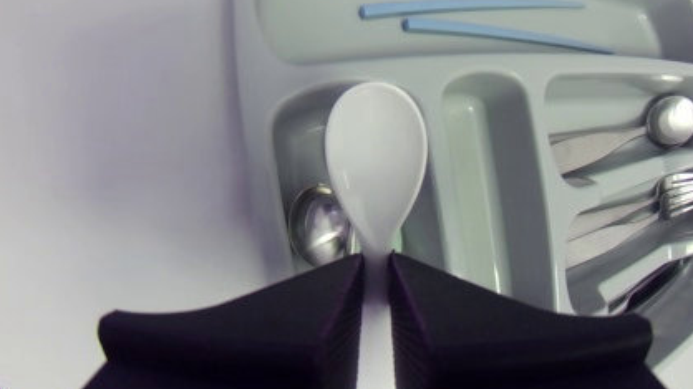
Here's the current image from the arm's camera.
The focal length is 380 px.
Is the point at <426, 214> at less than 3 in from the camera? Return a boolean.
false
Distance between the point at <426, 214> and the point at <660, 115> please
approximately 9.0 in
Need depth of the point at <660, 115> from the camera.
approximately 8.4 in
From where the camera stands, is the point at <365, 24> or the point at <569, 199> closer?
the point at <569, 199>
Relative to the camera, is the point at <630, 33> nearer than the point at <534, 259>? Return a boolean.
false
